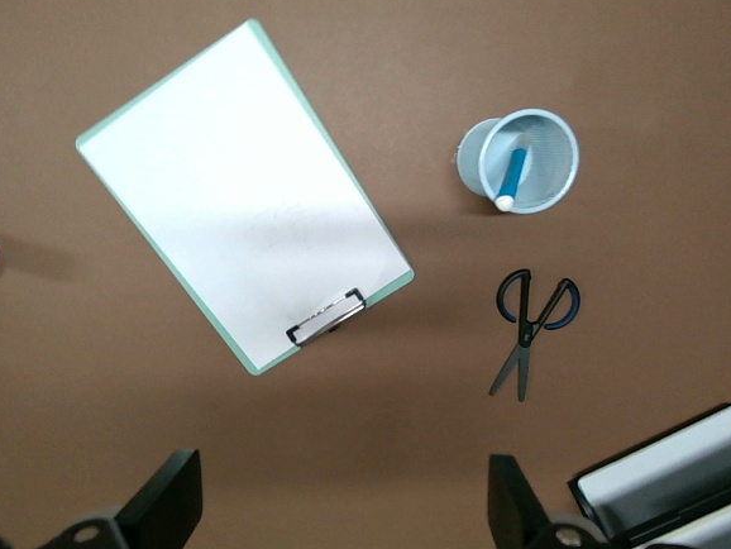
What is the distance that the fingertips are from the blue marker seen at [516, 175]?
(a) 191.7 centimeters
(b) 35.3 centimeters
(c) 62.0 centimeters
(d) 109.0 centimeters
(b)
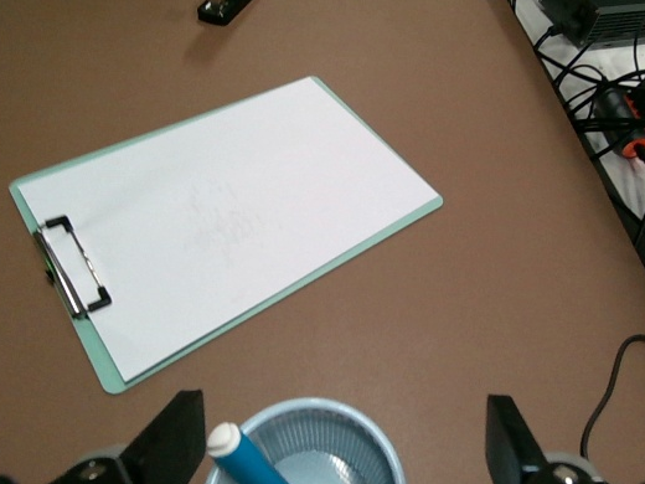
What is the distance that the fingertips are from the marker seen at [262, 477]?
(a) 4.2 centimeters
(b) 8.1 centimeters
(b)
